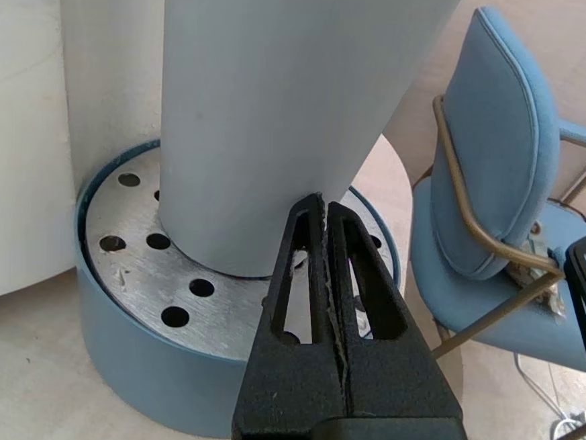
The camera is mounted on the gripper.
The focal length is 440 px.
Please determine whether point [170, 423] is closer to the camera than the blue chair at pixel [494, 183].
yes

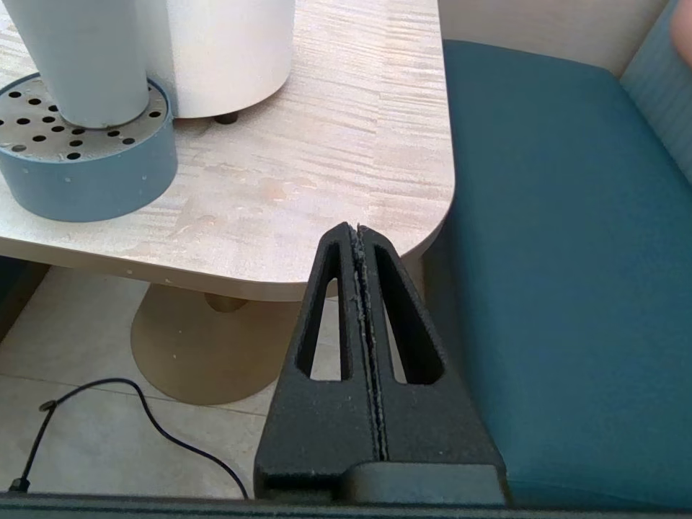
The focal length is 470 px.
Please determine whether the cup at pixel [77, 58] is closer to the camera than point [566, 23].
yes

